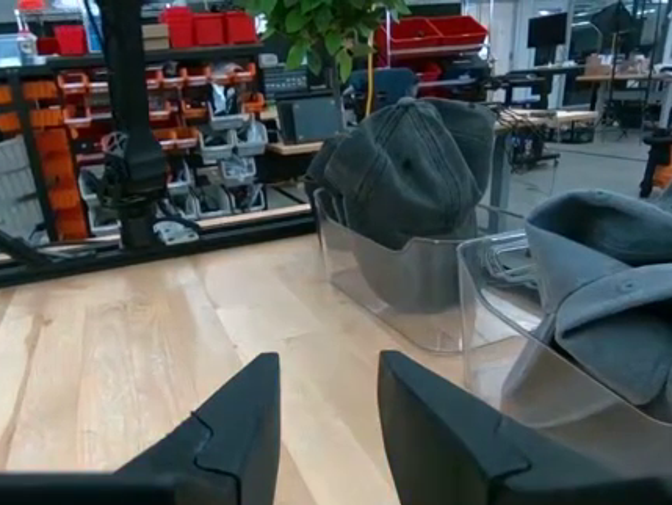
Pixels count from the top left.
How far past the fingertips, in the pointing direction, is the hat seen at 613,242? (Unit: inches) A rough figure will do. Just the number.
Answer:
7
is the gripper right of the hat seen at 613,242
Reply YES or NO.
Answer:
NO
